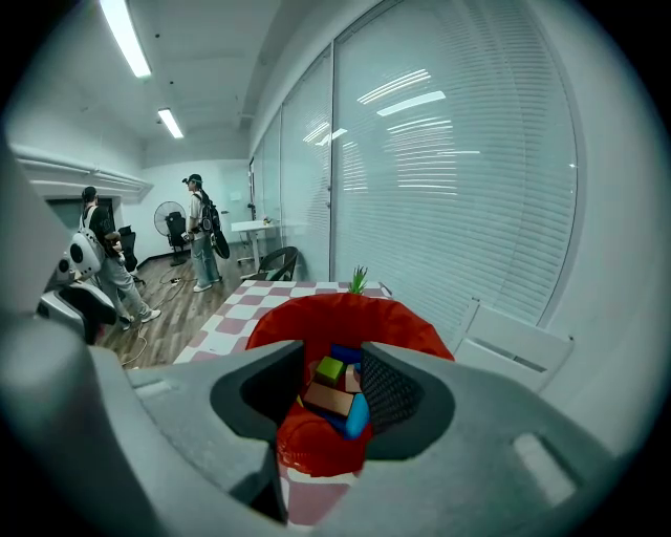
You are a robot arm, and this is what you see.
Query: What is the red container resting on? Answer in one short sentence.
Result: The red container is on a table with a checkered cover.
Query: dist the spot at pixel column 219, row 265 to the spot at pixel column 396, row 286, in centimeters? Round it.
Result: Estimated: 330 centimeters.
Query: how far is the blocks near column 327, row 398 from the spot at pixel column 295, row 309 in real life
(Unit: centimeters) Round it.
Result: Roughly 12 centimeters in a straight line.
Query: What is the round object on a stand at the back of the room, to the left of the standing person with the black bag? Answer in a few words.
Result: An electric fan
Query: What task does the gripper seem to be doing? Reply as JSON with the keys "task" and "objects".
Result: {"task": "picking up blocks from or placing them into a red container", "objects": ["blocks", "red container"]}
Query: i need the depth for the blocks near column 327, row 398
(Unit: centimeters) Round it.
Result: Looks like 17 centimeters.
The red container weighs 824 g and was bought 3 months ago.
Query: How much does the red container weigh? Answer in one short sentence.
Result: The red container weighs 824 g.
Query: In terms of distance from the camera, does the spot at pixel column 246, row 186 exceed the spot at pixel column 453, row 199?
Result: yes
